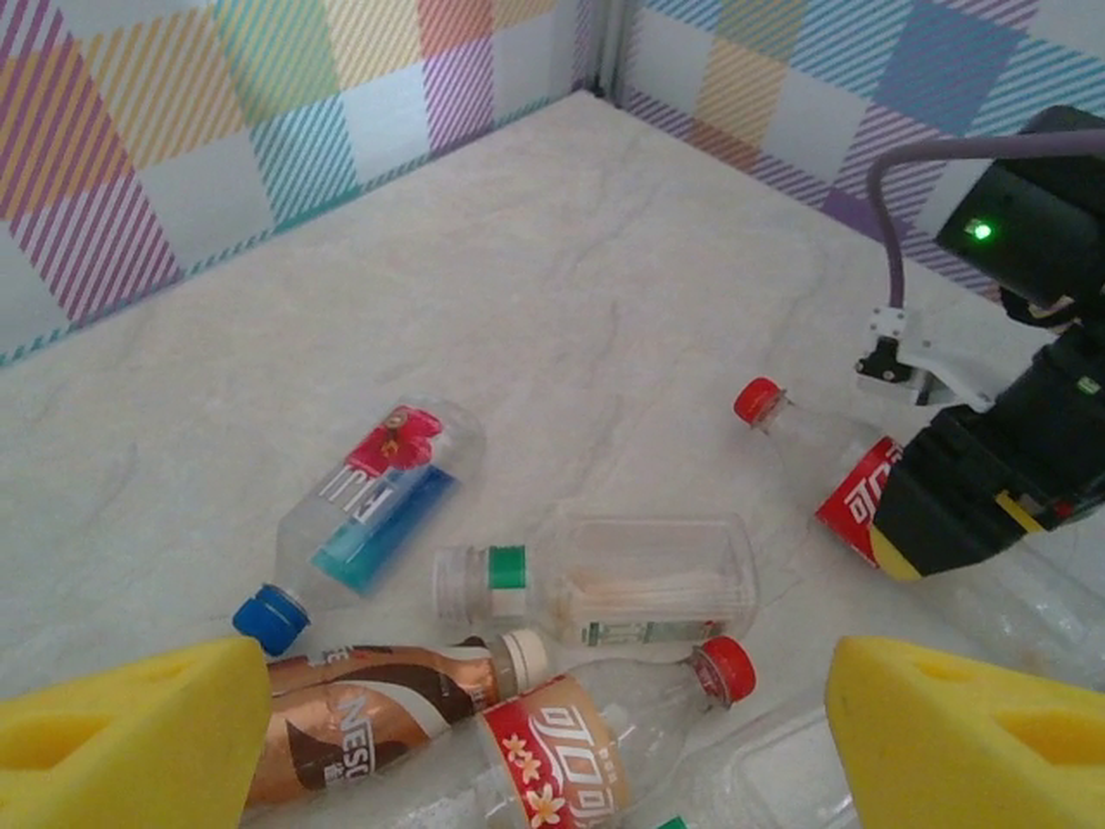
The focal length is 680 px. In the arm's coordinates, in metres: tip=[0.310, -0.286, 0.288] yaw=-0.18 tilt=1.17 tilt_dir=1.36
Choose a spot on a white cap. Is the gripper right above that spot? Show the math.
White cap: at (527, 651)
Spot straight below the gripper: below the picture
Offset right in the picture ≈ 0.007 m
Offset up in the picture ≈ 0.096 m
Picture right, in the arm's axes = (cos(yaw), sin(yaw)) = (cos(-0.18), sin(-0.18)) = (0.984, -0.179)
Picture up, in the arm's axes = (-sin(yaw), cos(yaw)) = (0.179, 0.984)
Move = offset right · picture right + offset up · picture up = 0.007 · (0.984, -0.179) + 0.096 · (0.179, 0.984) = (0.024, 0.093) m
Goal = tip + move = (0.310, -0.286) + (0.024, 0.093) = (0.334, -0.193) m
Length of the move = √(0.024² + 0.093²) = 0.096 m
Lined up (within 0.02 m)? 0.096 ≥ 0.02, so no
